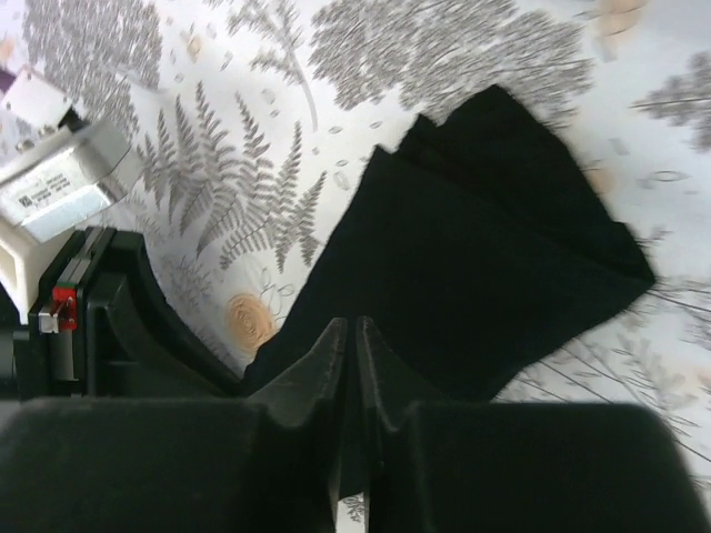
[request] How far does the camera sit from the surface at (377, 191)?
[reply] 0.185 m.
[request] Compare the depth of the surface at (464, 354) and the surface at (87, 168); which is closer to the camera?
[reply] The surface at (87, 168).
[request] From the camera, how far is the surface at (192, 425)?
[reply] 0.033 m.
